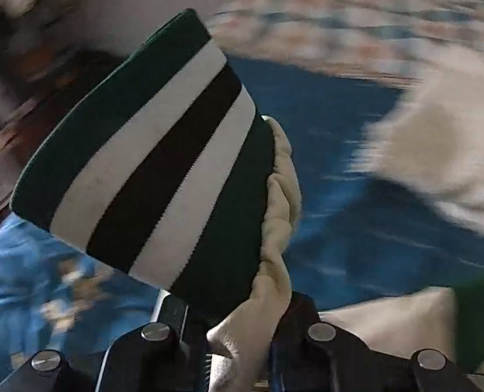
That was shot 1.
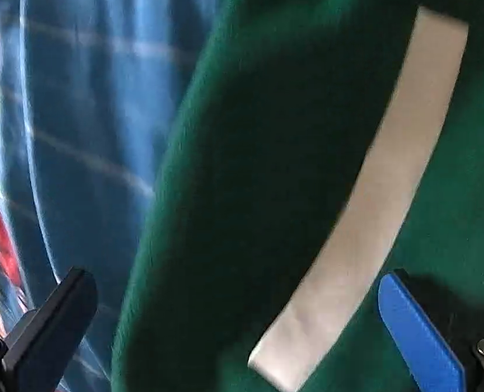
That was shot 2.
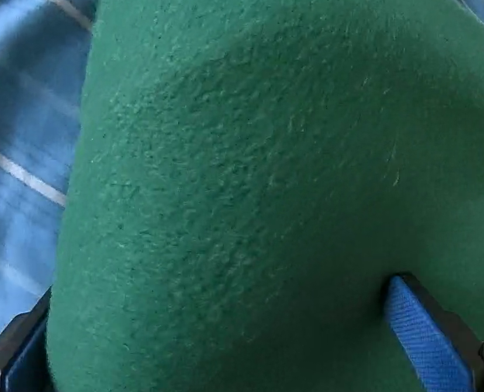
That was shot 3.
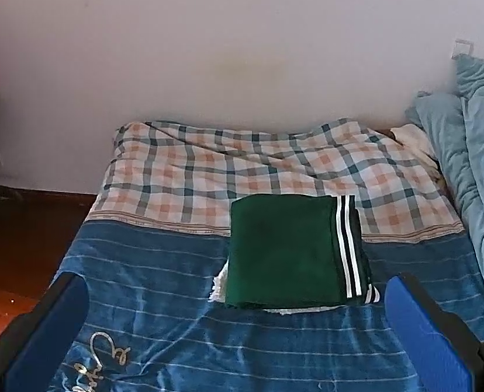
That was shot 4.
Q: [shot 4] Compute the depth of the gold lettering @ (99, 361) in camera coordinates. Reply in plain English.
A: That's 65.0 centimeters.
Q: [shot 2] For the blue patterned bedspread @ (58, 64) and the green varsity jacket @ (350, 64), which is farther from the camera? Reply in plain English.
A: The blue patterned bedspread sits farther back.
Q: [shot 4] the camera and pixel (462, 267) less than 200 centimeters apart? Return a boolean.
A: true
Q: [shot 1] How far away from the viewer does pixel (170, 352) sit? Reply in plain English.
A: It's roughly 7.8 centimeters from the lens.
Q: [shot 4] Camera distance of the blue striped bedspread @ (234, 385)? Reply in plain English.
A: 63.4 centimeters.
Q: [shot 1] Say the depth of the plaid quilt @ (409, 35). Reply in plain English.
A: It's 57.1 centimeters away.
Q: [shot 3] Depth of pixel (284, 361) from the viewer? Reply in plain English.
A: 9.0 centimeters or so.
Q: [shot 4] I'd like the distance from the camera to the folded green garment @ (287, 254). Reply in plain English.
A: Looks like 79.8 centimeters.
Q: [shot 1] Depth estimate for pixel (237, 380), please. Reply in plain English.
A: 8.6 centimeters from the camera.
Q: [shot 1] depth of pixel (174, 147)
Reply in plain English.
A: Pixel (174, 147) sits about 8.4 centimeters away.
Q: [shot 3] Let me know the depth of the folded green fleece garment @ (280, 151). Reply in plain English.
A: Roughly 7.8 centimeters.
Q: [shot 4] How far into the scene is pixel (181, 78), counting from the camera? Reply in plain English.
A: Around 131.5 centimeters.
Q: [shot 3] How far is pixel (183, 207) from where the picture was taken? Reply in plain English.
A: Looks like 7.4 centimeters.
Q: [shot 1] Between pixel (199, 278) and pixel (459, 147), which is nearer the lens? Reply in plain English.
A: Looks like pixel (199, 278).
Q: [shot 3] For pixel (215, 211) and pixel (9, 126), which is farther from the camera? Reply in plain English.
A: Pixel (9, 126) is further.
